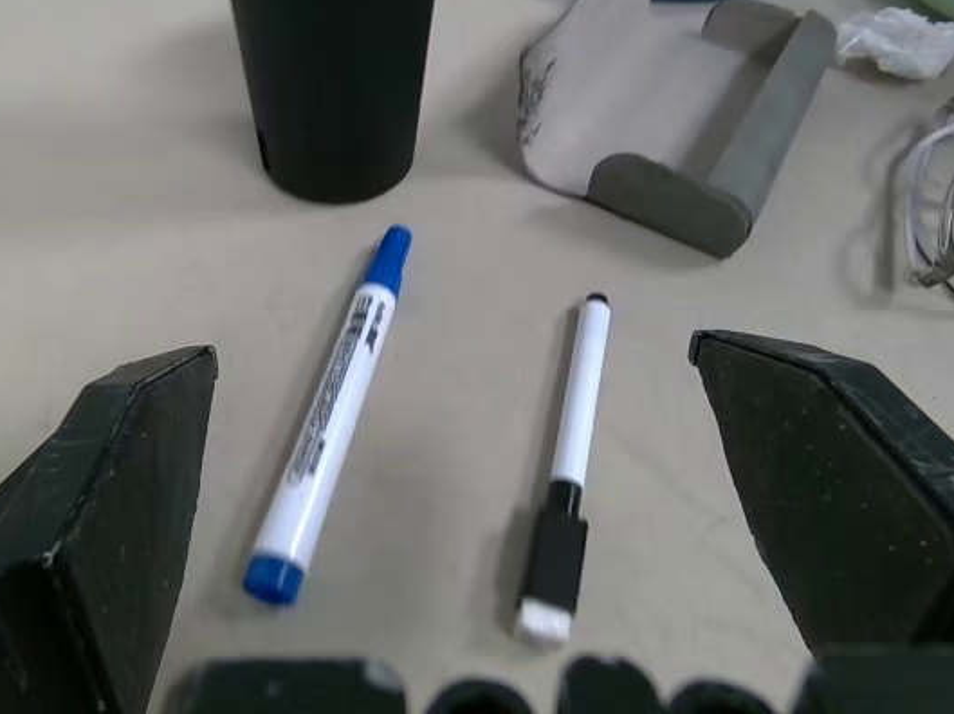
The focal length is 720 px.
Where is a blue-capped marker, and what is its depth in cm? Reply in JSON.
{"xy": [289, 534], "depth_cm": 16.8}
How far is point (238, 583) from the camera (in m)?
0.17
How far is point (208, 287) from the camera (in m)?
0.23
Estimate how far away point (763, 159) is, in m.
0.24
